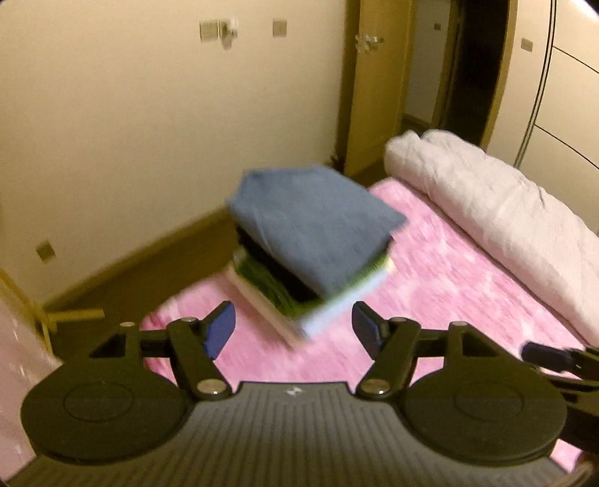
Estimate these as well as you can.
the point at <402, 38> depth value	153 cm
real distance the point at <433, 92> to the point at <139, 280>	338 cm
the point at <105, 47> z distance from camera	70 cm
